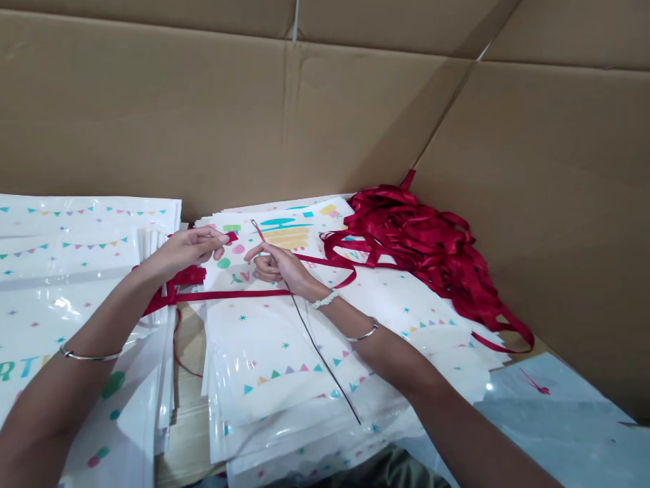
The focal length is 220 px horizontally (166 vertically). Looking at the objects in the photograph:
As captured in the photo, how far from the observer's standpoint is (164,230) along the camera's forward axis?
399 millimetres

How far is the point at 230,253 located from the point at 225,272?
0.067 m

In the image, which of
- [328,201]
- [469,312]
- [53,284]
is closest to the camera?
[53,284]

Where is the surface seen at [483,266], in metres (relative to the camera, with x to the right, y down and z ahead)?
(0.338, 0.065, 0.532)

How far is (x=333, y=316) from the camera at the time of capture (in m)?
0.325

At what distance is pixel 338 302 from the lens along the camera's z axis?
32.5 cm

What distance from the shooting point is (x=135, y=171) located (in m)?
0.437

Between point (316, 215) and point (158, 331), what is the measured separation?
0.485 meters

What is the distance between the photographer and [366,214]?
58.8 cm

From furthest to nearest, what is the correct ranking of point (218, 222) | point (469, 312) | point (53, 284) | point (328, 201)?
point (328, 201)
point (218, 222)
point (469, 312)
point (53, 284)

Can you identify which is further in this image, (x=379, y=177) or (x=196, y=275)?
(x=379, y=177)

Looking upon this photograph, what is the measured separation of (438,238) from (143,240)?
62.1 cm

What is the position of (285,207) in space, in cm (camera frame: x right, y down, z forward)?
(-11.1, -13.5, 61.9)

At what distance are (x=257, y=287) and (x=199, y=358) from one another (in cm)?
17.3

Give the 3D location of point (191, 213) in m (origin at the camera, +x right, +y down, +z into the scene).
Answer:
(-0.342, -0.103, 0.532)

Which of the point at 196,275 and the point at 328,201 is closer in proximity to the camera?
the point at 196,275

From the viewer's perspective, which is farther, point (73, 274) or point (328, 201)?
point (328, 201)

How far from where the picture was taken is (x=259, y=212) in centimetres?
58.9

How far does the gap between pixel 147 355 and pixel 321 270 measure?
0.348 metres

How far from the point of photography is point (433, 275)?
0.527 meters

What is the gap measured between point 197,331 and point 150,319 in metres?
0.081

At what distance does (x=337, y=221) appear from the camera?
1.982 feet

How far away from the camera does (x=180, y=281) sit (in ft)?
1.231
